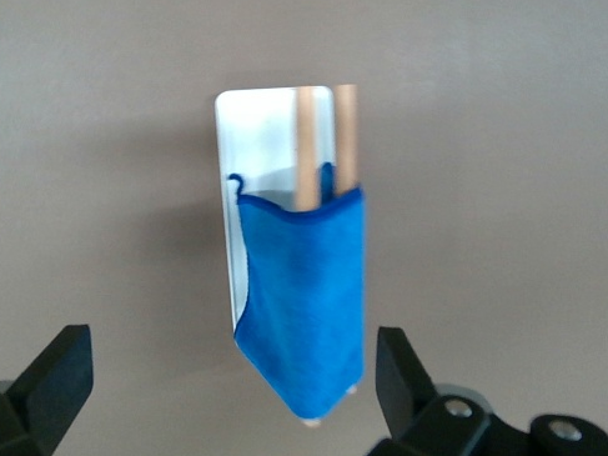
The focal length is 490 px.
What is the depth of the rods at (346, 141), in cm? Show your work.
Physical span ≈ 7.7 cm
Opposite edges: (346, 85), (347, 190)
Span in the image = √((347 − 346)² + (190 − 85)²) = 105 px
Depth = focal length × physical span / span in the image = 490 × 7.7 / 105 = 35.9 cm
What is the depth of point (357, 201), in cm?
34.6
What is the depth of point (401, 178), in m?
0.488
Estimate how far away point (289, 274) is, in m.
0.345
